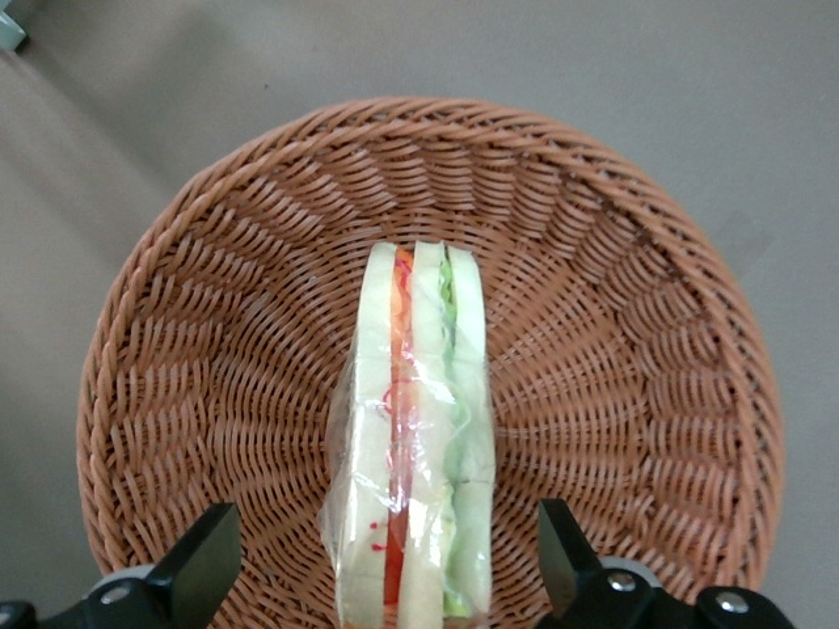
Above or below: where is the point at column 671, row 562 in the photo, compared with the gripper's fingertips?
below
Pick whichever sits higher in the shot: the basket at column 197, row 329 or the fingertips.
the basket at column 197, row 329
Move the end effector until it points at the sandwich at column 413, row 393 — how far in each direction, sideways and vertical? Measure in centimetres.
0.9 right, 2.4 up
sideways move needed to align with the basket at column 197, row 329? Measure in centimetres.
9.9 left
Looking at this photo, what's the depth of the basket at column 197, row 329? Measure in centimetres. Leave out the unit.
24.9
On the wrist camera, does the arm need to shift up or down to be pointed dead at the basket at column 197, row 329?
up
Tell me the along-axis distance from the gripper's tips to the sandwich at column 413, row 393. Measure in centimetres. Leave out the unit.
2.0
